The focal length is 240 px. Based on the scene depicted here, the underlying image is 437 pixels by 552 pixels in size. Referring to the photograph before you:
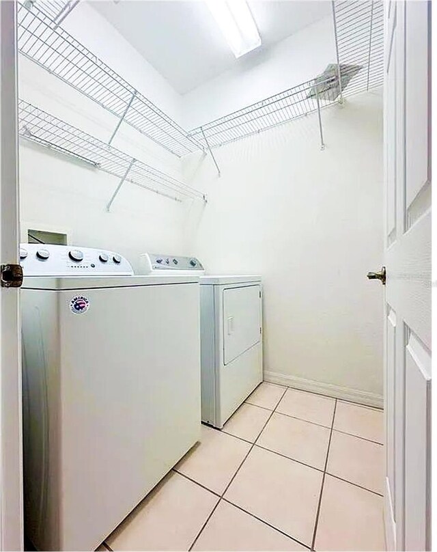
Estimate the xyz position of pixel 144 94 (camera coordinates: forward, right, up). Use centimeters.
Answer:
(207, -64, 156)

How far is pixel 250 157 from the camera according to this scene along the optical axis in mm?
2115

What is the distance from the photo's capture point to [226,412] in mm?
1491

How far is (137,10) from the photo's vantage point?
1.74 m

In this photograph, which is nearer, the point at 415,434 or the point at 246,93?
the point at 415,434

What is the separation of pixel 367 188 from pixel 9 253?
6.41 ft

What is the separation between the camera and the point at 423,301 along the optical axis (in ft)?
1.15

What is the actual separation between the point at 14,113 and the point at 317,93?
1.82m

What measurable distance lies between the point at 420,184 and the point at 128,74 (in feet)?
7.81

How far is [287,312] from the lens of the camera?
196 centimetres

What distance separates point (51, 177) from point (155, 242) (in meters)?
0.89

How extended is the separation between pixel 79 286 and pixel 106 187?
1.26m

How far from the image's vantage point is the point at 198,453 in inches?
49.1

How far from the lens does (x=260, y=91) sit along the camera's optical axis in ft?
6.82

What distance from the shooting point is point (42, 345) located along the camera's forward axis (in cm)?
72

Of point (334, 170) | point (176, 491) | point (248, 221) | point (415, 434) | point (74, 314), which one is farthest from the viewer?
point (248, 221)

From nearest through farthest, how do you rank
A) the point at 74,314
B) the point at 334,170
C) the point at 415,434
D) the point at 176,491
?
the point at 415,434 → the point at 74,314 → the point at 176,491 → the point at 334,170

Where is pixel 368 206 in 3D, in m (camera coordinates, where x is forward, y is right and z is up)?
(1.66, 1.04, 0.48)

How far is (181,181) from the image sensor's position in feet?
8.08

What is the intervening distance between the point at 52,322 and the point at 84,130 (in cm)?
147

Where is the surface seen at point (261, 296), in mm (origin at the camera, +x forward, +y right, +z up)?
(2051, 370, -172)

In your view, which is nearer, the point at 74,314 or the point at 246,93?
the point at 74,314

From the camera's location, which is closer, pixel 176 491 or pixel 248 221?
pixel 176 491
